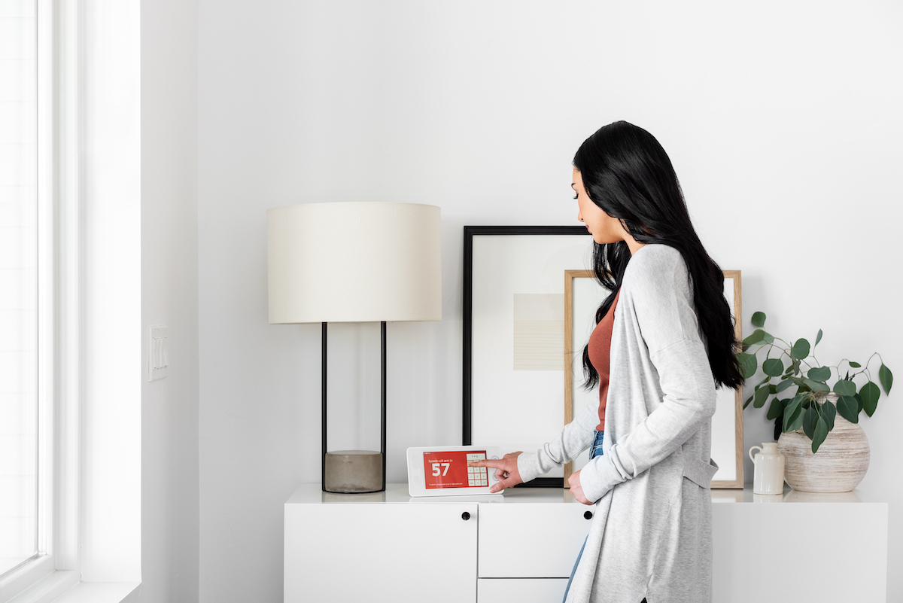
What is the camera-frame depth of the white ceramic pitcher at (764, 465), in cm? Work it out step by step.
Edges: (765, 442), (772, 494)
Real span across the line of sight ≈ 12.8 cm
Span in the image = √((772 - 765)² + (494 - 442)²) = 52 px
Focal length ≈ 710 px
Distance = focal length · real span / span in the image = 710 · 12.8 / 52 = 174.8 cm
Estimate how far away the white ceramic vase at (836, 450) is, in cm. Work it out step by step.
Edges: (778, 451), (869, 451)
Real span across the line of sight ≈ 22.4 cm
Span in the image = 869 - 778 = 91 px
Distance = focal length · real span / span in the image = 710 · 22.4 / 91 = 174.8 cm
